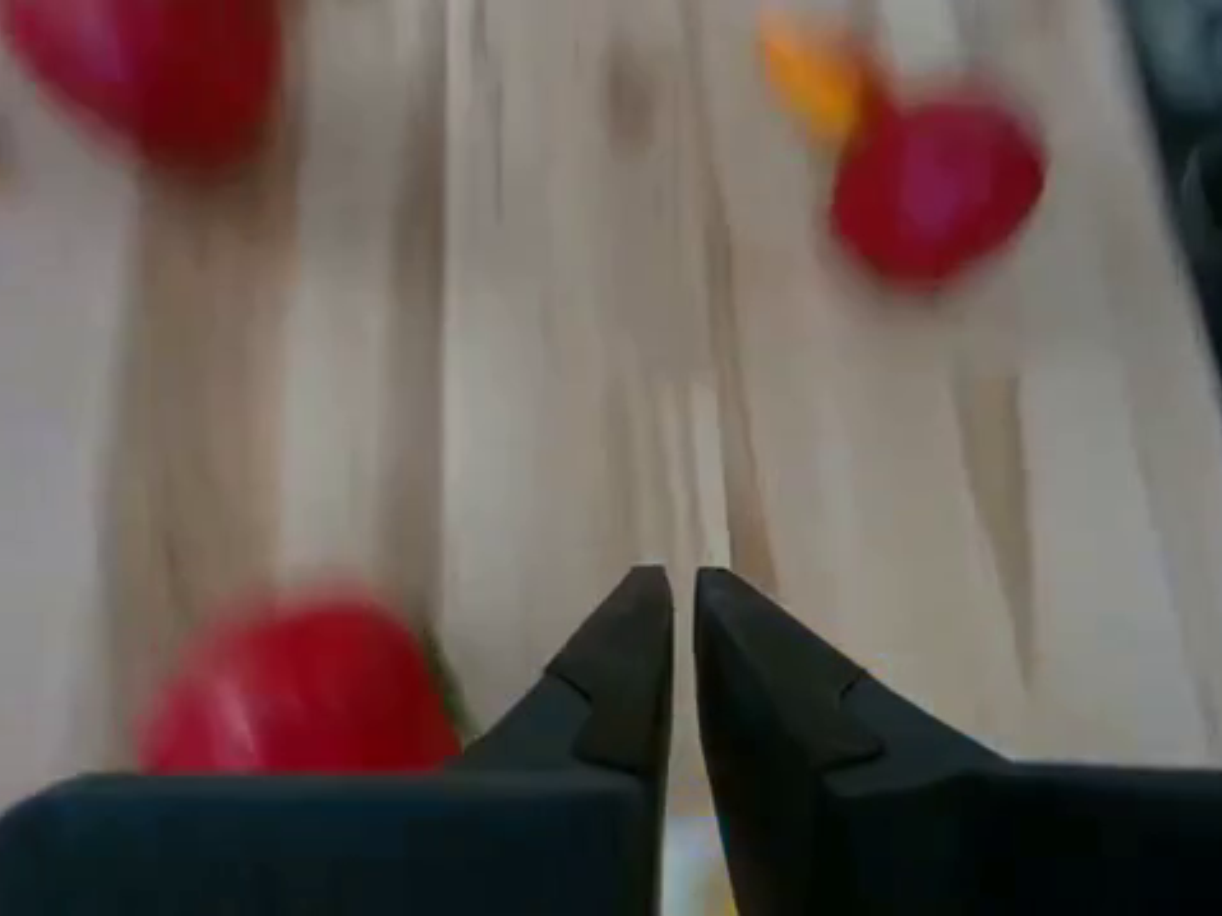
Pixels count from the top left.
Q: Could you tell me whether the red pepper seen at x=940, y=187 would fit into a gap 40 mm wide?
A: no
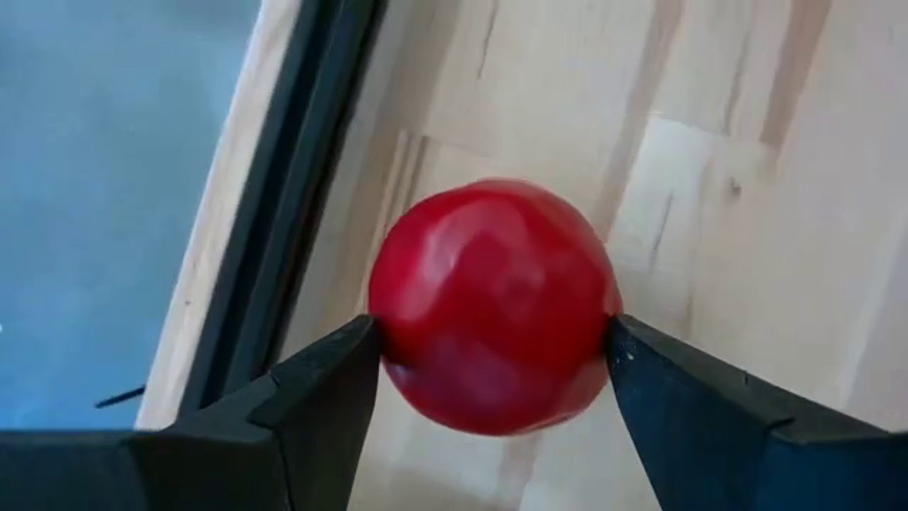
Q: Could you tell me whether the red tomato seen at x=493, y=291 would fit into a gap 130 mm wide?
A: yes
